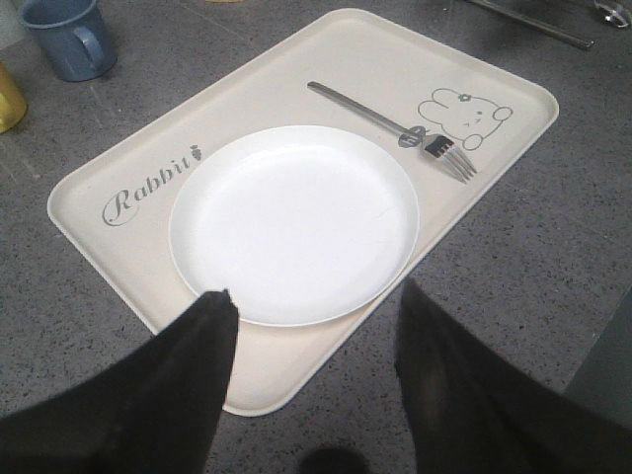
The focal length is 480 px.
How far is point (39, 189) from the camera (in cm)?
41.4
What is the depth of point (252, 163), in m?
0.410
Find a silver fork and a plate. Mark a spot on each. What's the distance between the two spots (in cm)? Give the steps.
Silver fork: at (437, 145), depth ≈ 39.7 cm
Plate: at (297, 219), depth ≈ 37.3 cm
Offset across the image ≈ 12.9 cm
Depth offset = 39.7 - 37.3 = 2.4 cm
Total distance = √(offset across the image² + depth offset²) = √(12.9² + 2.4²) = 13.1 cm
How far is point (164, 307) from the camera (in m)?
0.336
